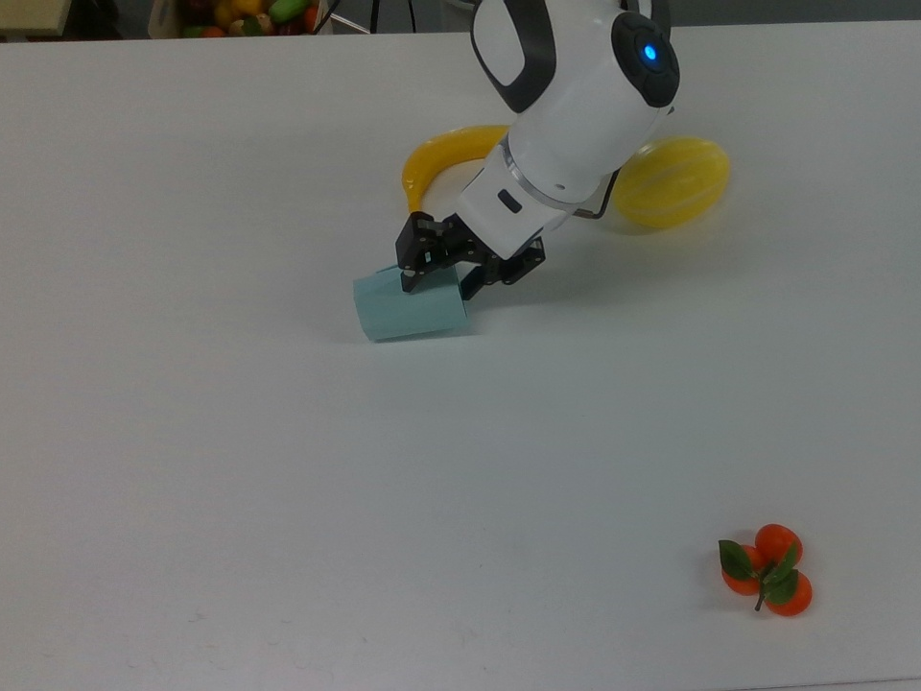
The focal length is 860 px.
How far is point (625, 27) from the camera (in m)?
0.610
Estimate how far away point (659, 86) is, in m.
0.618
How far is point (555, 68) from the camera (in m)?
0.635
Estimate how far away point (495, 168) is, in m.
0.687
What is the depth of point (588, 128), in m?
0.629
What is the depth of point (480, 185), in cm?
67.8
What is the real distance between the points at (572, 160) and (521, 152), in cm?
4.8
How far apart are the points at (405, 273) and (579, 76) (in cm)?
29.7
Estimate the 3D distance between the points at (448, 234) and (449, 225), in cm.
1.1
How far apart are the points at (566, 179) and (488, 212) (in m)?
0.067
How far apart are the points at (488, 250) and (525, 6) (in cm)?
21.2
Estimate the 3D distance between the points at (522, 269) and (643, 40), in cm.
29.0
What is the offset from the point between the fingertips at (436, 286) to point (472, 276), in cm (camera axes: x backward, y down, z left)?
-0.6, -1.0, -3.7
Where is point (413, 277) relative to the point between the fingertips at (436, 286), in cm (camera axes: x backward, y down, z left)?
4.3, -0.5, 1.6
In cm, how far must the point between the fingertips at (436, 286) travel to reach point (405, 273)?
5.1
